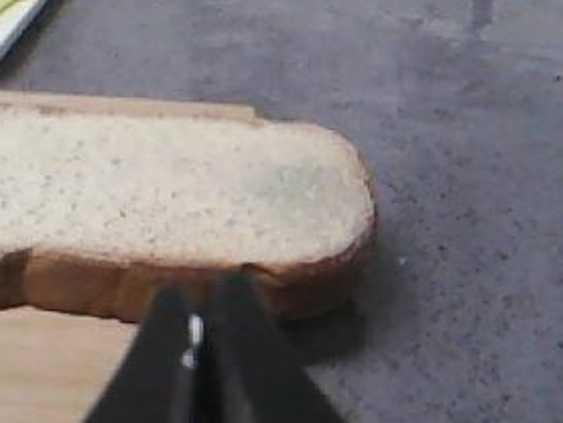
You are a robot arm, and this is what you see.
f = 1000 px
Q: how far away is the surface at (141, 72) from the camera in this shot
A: 497 millimeters
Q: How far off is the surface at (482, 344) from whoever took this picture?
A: 307 millimeters
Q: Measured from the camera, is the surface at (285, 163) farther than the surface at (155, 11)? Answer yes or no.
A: No
